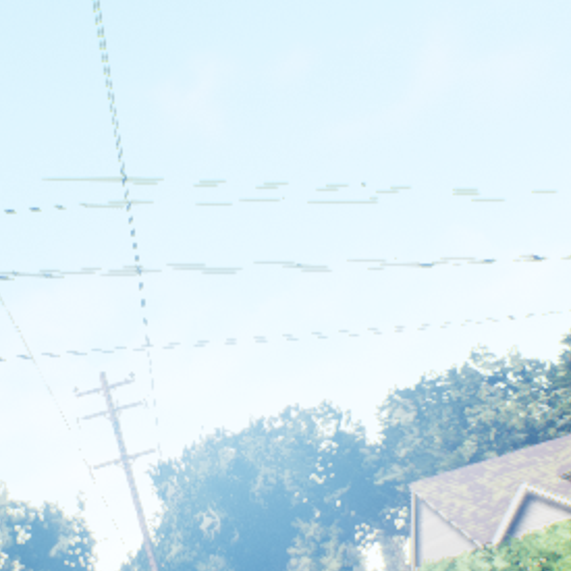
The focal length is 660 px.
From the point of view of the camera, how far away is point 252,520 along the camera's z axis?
70.2 meters

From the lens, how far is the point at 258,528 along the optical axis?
6961 centimetres

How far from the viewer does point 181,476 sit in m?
64.9

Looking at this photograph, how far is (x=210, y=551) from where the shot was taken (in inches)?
2702

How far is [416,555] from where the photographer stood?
40.2m

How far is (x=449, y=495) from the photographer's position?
1430 inches

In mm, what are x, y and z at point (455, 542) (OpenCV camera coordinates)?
(8888, 14033, 35128)

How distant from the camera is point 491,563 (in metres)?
21.8

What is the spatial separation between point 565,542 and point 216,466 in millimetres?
47907

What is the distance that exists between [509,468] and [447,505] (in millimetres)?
5137

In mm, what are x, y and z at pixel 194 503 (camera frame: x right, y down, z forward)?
(-9733, 23305, 66229)

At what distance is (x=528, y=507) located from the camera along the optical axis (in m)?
33.2

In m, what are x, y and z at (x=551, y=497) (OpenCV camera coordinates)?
(12.69, 10.68, 33.10)

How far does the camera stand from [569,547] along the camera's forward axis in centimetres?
2230
